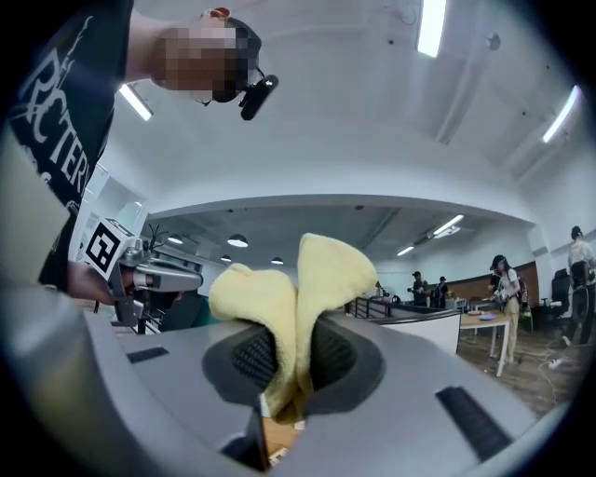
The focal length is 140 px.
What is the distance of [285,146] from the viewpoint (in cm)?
173.8

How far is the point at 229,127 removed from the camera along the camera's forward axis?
1.985 meters

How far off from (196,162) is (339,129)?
99.10 inches

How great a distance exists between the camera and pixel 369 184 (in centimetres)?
135.3

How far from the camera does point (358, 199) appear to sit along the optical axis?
140.0cm

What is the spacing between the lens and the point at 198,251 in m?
4.778

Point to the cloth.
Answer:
[321, 269]

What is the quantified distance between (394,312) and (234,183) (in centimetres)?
338.2

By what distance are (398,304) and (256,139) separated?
12.133 feet

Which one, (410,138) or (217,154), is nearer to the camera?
(410,138)

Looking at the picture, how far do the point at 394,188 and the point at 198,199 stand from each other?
2.463 m

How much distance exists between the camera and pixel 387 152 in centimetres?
147.9

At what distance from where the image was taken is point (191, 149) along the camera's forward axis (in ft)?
7.544

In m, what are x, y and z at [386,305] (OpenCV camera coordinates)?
(1.820, 1.414, 2.517)

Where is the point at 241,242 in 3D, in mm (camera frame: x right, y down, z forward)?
(-1384, 118, 3246)

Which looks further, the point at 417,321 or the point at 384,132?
the point at 384,132

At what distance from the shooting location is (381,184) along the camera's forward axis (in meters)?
1.331
